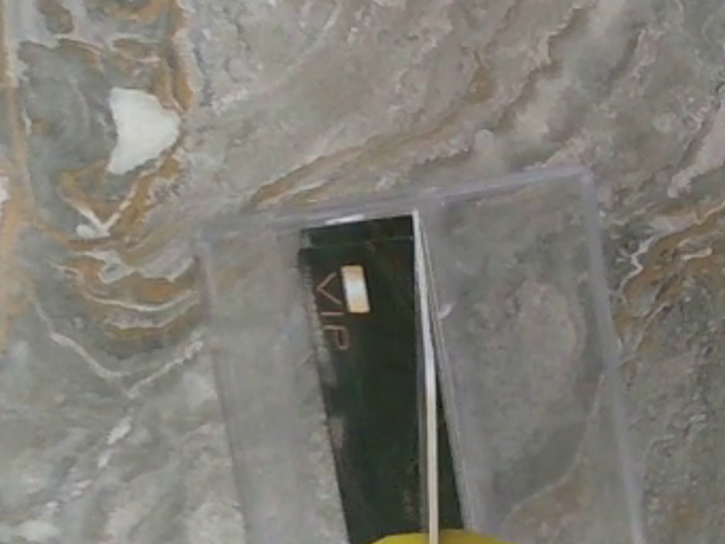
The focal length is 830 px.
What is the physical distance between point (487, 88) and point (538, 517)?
0.403 ft

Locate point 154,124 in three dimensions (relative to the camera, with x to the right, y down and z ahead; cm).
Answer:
(-5.3, -3.8, 21.6)

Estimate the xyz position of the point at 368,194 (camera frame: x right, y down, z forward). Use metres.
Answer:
(0.002, -0.021, 0.225)

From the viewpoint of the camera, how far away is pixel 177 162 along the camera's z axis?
21.7 centimetres

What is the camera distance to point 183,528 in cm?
22.2

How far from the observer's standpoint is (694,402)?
0.242 metres

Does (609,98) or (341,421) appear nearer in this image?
(341,421)

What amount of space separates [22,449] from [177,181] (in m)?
0.078

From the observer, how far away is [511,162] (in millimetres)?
230

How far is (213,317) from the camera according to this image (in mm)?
220

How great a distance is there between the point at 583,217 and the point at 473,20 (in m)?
0.064

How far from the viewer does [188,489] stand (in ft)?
0.727

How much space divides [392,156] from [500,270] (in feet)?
0.144

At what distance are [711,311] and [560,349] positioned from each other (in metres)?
0.049

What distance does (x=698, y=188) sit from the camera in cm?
23.9

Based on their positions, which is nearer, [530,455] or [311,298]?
[311,298]

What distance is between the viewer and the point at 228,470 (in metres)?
0.223

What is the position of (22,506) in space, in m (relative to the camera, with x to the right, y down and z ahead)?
(-0.085, 0.059, 0.216)

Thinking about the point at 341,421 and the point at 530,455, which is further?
the point at 530,455

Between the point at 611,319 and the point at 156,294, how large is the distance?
127mm

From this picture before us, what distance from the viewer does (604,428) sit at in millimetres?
238
